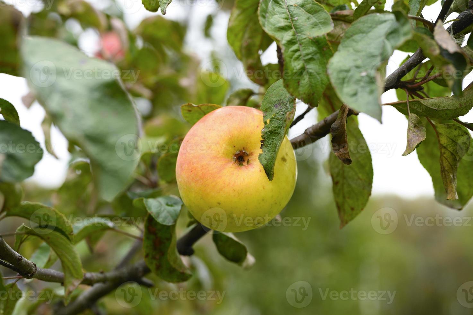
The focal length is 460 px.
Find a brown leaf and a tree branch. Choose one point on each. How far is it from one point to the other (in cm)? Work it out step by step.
Brown leaf: pixel (340, 136), depth ≈ 25.2 cm
Tree branch: pixel (316, 130), depth ≈ 28.8 cm
Difference across the image ≈ 0.9 cm
Depth difference = 28.8 − 25.2 = 3.6 cm
Distance = √(difference across the image² + depth difference²) = √(0.9² + 3.6²) = 3.7 cm
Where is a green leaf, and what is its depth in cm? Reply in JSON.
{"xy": [85, 111], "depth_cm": 18.4}
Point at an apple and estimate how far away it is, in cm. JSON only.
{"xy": [232, 171], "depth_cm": 26.9}
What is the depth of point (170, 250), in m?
0.314
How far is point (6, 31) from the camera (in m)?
0.198
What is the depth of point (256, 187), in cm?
26.3
